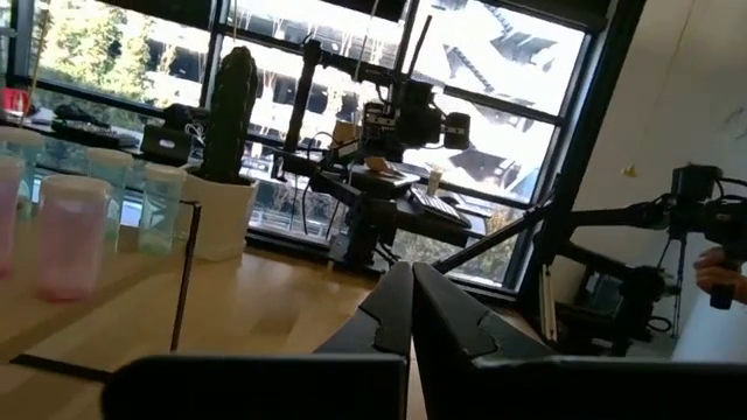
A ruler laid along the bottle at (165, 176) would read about 6.4 cm.
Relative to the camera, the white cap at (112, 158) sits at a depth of 27.1 cm.
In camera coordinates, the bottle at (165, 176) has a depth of 26.5 cm.
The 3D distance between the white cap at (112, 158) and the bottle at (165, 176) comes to 4.5 cm.
